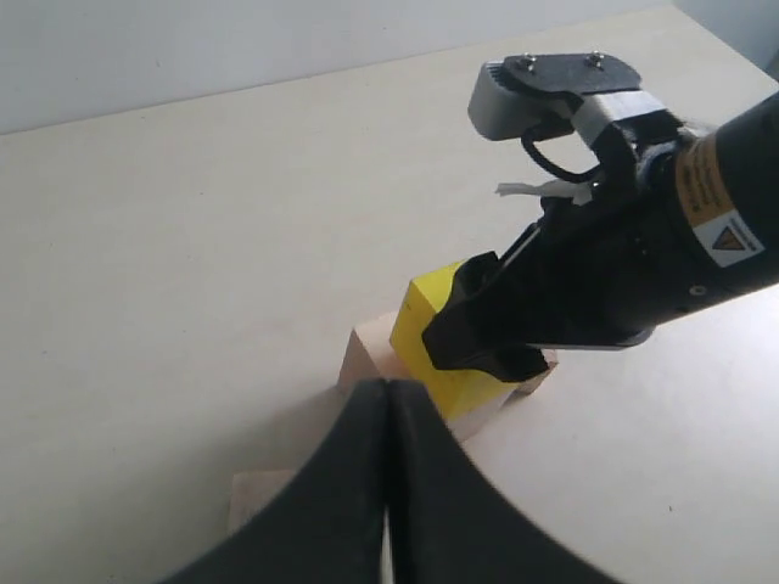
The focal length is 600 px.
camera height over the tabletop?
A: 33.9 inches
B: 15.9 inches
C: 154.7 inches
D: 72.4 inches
B
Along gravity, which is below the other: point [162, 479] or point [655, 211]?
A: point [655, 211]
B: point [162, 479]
B
